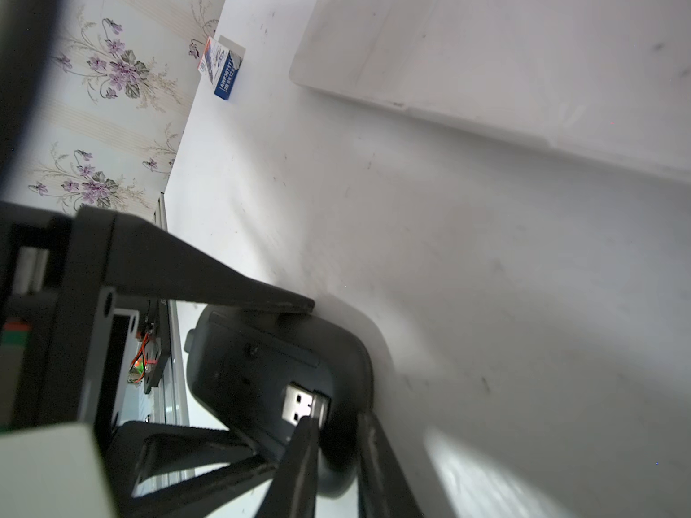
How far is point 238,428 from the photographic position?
127mm

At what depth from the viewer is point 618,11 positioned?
0.235 feet

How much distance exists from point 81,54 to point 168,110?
0.136 meters

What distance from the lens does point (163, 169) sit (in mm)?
599

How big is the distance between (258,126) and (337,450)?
0.235m

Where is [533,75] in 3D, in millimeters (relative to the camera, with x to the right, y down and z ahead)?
(51, -46, 84)

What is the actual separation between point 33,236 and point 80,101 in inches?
23.74

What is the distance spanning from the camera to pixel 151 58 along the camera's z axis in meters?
0.515

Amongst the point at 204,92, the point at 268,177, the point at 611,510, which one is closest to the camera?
the point at 611,510

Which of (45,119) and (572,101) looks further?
(45,119)

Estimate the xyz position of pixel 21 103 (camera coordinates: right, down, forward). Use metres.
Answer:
(-0.526, -0.235, 0.462)

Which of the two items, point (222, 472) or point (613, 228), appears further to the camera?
point (222, 472)

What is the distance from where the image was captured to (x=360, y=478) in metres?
0.081

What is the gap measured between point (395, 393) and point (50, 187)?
717mm

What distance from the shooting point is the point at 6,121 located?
463 mm

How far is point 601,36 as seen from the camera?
0.073 metres

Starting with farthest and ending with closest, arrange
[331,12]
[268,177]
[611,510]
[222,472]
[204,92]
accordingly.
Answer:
[204,92] > [268,177] > [331,12] > [222,472] > [611,510]

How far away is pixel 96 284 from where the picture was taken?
84mm

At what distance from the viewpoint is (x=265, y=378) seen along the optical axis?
0.122m

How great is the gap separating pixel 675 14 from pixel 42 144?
2.439 ft

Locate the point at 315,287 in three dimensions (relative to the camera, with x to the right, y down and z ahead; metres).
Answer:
(-0.015, 0.013, 0.150)

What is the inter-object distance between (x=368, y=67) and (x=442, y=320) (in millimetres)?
113

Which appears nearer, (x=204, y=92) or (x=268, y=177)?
(x=268, y=177)
